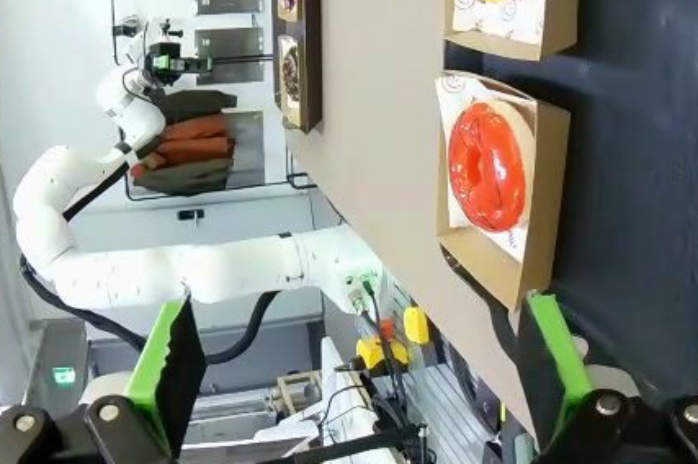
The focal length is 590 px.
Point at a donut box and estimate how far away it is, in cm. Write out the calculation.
Location: (509, 262)
Endpoints: (501, 84), (501, 301)
Span in the image = 301 - 84 = 217 px
Actual span ≈ 14.9 cm
Depth = focal length × actual span / span in the image = 590 × 14.9 / 217 = 40.5 cm
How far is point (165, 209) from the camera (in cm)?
450.7
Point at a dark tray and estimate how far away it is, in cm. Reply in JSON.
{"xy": [661, 79], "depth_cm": 27.9}
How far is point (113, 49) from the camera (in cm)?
412.7
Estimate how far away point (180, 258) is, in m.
1.079
